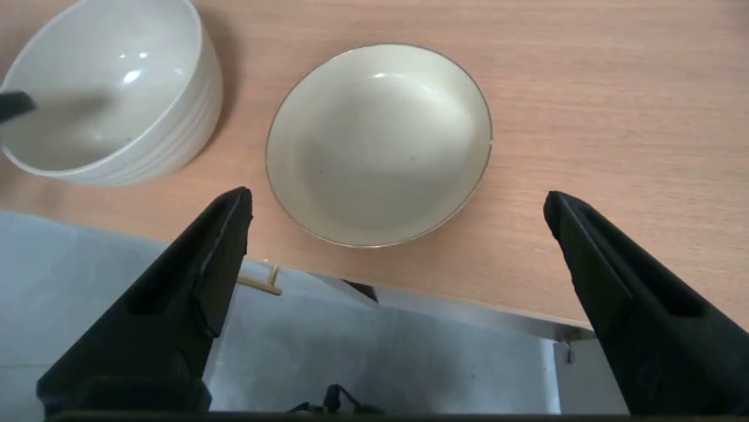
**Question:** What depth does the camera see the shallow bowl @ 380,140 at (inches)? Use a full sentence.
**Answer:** The shallow bowl @ 380,140 appears at a camera distance of 10.0 inches.

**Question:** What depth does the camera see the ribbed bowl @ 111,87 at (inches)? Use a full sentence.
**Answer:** The ribbed bowl @ 111,87 appears at a camera distance of 11.3 inches.

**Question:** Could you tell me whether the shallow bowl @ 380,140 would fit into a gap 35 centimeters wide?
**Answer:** Yes.

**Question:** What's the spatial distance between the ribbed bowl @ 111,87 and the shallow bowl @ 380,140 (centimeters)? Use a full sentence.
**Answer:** The straight-line distance between the ribbed bowl @ 111,87 and the shallow bowl @ 380,140 is 21.3 centimeters.

